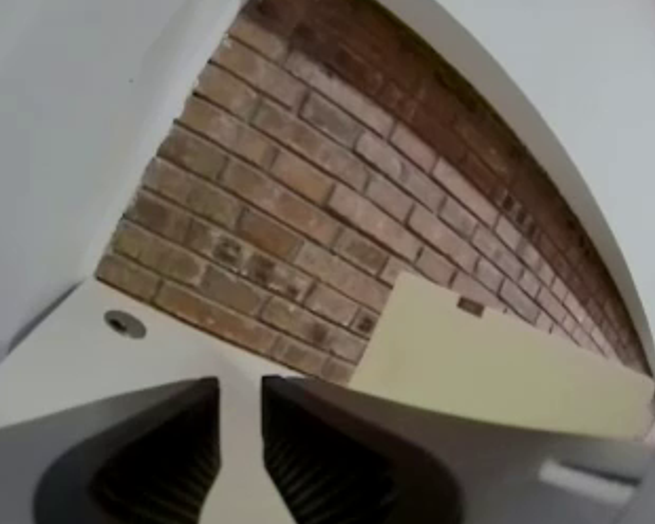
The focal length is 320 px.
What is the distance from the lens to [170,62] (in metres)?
0.319

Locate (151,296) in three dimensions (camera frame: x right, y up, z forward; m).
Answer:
(-0.296, -0.066, 0.485)

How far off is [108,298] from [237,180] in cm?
28.8

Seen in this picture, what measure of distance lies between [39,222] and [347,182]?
490 mm

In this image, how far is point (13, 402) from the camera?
0.174 metres

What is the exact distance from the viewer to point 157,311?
492mm

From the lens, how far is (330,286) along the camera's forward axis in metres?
0.619

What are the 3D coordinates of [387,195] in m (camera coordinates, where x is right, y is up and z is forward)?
(0.120, 0.128, 0.624)

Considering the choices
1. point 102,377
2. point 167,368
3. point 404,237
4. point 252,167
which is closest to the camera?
point 102,377

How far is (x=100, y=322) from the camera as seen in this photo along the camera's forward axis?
1.165ft

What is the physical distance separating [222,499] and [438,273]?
0.608 m

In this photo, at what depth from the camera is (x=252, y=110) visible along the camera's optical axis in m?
0.483

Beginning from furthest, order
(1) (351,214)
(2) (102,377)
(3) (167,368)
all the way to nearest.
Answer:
(1) (351,214)
(3) (167,368)
(2) (102,377)

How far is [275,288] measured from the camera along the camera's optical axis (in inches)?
22.58

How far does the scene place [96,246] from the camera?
0.410 metres

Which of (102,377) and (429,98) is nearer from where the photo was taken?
(102,377)

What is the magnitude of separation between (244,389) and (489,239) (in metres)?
0.647

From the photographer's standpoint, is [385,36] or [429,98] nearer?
[385,36]

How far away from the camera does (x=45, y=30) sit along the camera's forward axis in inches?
4.73

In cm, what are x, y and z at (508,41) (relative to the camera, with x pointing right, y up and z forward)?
(34.7, 37.6, 48.1)

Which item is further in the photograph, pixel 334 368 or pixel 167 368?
pixel 334 368

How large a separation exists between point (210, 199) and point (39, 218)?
0.288 m

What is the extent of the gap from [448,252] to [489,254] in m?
0.138
